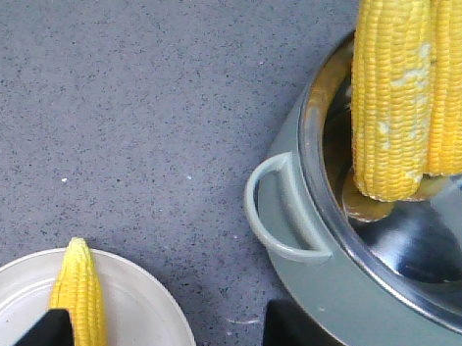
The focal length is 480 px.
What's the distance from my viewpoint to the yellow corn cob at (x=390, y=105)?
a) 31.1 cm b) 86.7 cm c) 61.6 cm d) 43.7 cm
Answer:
a) 31.1 cm
